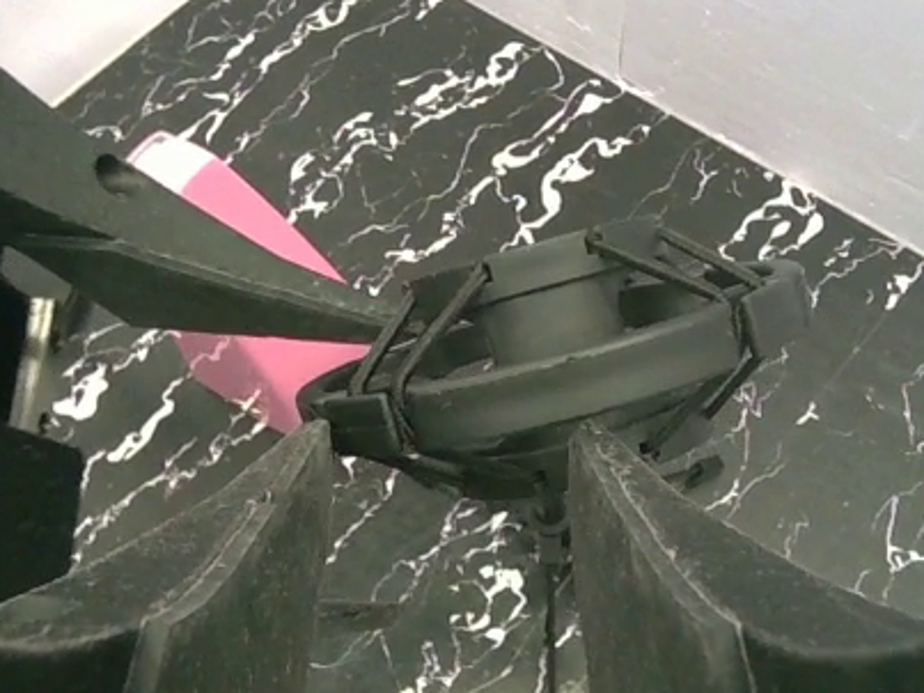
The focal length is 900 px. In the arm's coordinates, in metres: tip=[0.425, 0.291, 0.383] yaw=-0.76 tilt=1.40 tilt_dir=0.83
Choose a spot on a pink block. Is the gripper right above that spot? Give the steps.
Pink block: pixel (264, 372)
Going straight down, the gripper lands at: (452, 454)
Error right in the picture ≈ -0.146 m
Error up in the picture ≈ 0.168 m
Picture right, in the arm's axes = (cos(yaw), sin(yaw)) = (cos(-0.76), sin(-0.76)) = (0.725, -0.689)
Picture up, in the arm's axes = (-sin(yaw), cos(yaw)) = (0.689, 0.725)
Move = error right * picture right + error up * picture up = -0.146 * (0.725, -0.689) + 0.168 * (0.689, 0.725) = (0.010, 0.222) m
New position = tip + move = (0.425, 0.291) + (0.010, 0.222) = (0.435, 0.513) m
Distance to move = sqrt(0.010^2 + 0.222^2) = 0.222 m
Lined up (within 0.02 m)? 0.222 >= 0.02, so no
